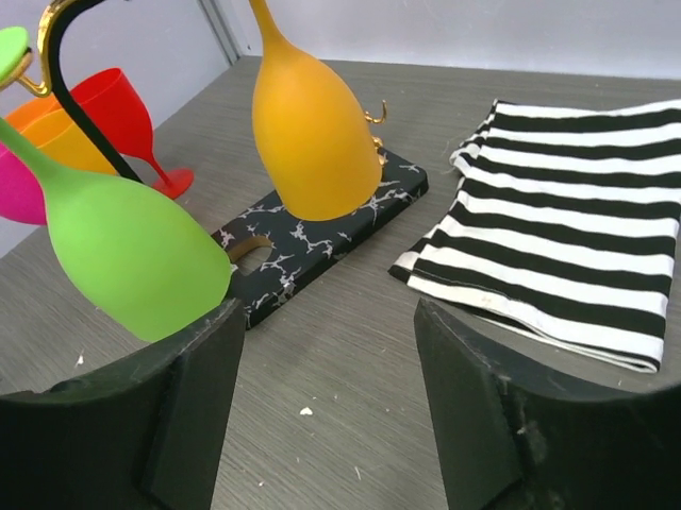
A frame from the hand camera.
Q1. farther from camera: the surface at x=564, y=294 than the surface at x=104, y=218?
A1. Yes

Q2. does the surface at x=560, y=362 sit further than 130 millimeters away from the lens
A2. Yes

Q3. How far away from the viewer does the surface at x=131, y=402 sit?
A3. About 69 millimeters

Q4. At what distance from the camera does the surface at x=403, y=146 appear?
A4. About 525 millimeters

